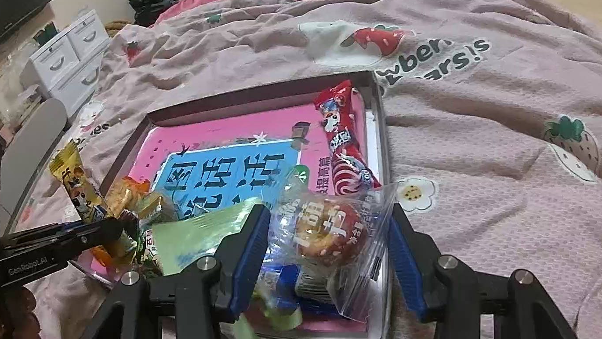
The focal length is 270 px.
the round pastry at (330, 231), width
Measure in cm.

2.8 centimetres.

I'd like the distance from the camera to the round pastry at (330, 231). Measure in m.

0.101 metres.

